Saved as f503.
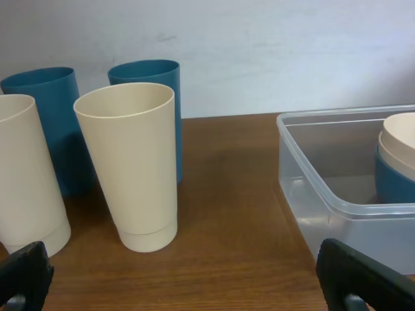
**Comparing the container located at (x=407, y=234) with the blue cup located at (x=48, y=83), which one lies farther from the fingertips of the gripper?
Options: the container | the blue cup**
the blue cup

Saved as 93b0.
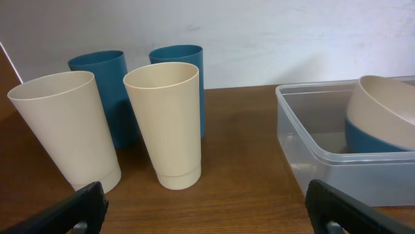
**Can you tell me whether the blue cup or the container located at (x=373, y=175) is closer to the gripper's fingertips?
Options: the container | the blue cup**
the container

